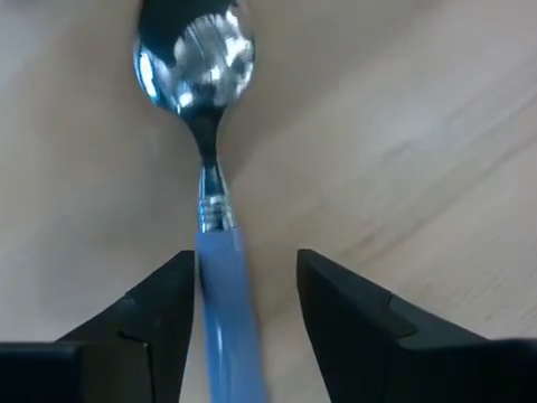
[request] If the end effector should aim straight at the spoon, what in-plane move is needed (mm)? A rough figure will do.
[reply] Shift it 16 millimeters left and 64 millimeters up.
[request] To center the lavender-blue handle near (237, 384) on the gripper's axis, what sideways and vertical motion is required (mm)? A rough figure will do.
[reply] Adjust 3 millimeters left and 34 millimeters down.
[request] I need the approach-axis distance from the fingertips to the spoon. (Unit: mm) A rough figure will do.
[reply] The spoon: 12 millimeters.
